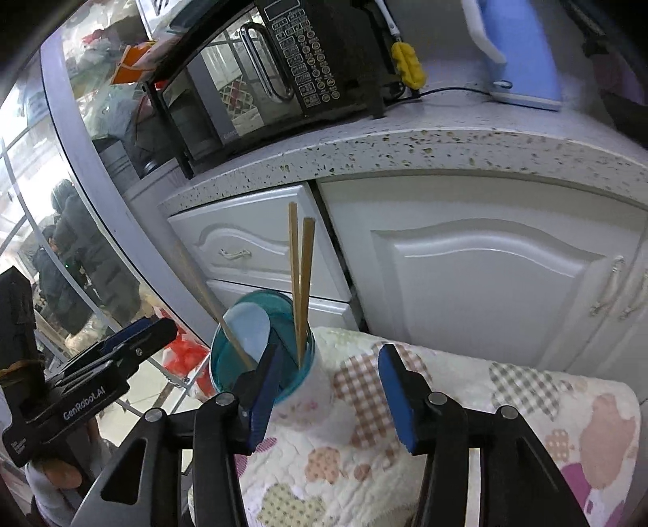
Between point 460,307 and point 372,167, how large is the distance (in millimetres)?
243

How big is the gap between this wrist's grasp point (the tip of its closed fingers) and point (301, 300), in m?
0.075

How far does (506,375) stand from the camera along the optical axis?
0.235 m

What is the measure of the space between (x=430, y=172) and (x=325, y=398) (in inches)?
10.53

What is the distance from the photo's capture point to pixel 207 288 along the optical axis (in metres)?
0.687

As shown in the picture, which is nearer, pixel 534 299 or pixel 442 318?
pixel 534 299

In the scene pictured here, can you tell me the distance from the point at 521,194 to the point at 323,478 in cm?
37.1

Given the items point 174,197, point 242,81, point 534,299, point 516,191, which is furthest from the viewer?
point 174,197

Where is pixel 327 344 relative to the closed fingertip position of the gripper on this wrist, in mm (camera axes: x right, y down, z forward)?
(0, 48, 238)

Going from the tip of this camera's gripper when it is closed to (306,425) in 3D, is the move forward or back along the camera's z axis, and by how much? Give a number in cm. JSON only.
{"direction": "forward", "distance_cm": 13.2}

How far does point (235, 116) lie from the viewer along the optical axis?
358 millimetres

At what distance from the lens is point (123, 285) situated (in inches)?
33.28

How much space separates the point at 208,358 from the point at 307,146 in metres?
0.728

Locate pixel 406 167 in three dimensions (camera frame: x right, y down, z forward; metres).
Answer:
(0.076, -0.115, 0.211)

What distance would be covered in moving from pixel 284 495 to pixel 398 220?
1.186 feet

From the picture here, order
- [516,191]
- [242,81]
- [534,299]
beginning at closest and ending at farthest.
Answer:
[516,191]
[534,299]
[242,81]

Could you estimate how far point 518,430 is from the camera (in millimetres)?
53

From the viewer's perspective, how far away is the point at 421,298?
1.205ft

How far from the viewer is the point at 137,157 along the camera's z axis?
0.479 m

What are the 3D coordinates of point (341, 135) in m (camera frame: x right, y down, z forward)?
(0.016, -0.169, 0.240)

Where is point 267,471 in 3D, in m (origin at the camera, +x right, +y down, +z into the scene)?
(-0.075, 0.231, 0.245)

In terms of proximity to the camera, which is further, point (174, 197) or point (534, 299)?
point (174, 197)

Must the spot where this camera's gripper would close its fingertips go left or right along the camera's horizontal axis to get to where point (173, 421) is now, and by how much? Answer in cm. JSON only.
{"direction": "left", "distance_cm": 5.6}

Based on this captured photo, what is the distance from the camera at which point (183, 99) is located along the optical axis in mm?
413

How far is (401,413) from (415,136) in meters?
0.215

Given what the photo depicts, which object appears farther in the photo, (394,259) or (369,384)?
(394,259)

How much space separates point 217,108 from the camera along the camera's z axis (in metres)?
0.354
